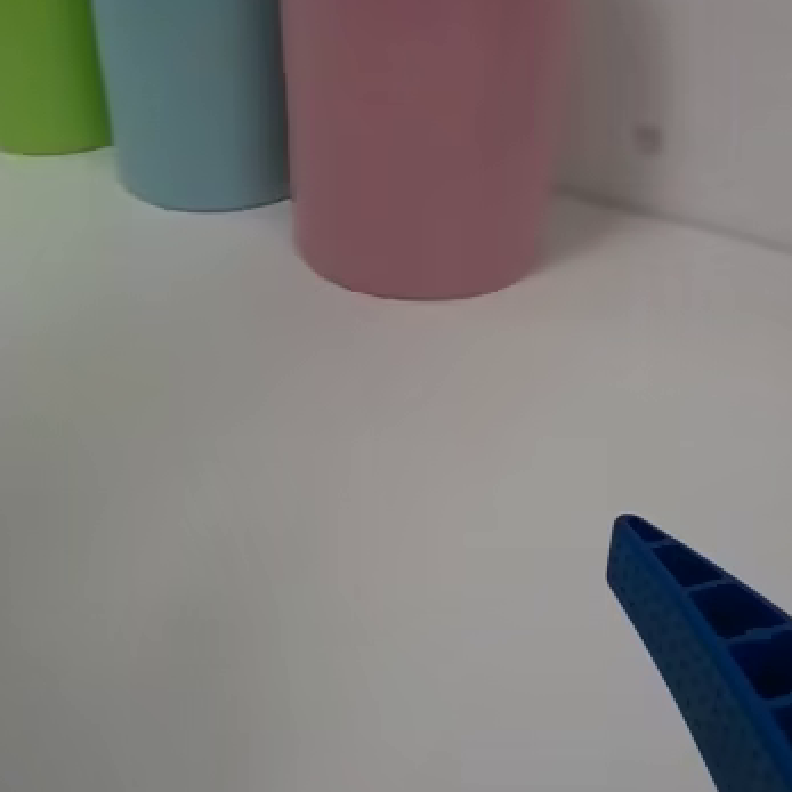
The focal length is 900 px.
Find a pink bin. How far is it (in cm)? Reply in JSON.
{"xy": [427, 14], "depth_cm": 41.2}
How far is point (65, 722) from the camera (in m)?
0.290
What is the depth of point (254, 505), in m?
0.368
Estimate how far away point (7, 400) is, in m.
0.435
